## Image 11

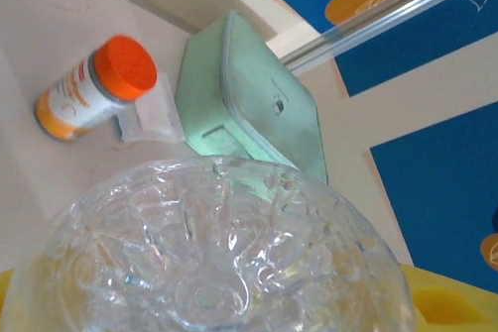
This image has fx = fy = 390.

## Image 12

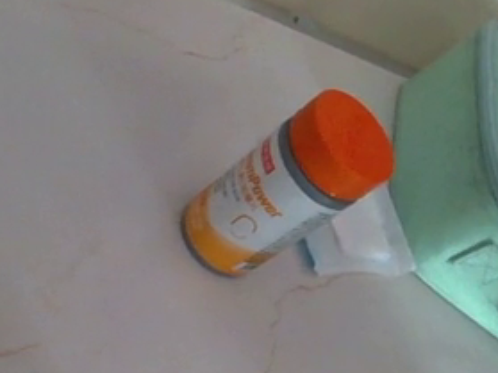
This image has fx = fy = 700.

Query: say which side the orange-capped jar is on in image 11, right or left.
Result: left
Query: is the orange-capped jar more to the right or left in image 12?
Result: right
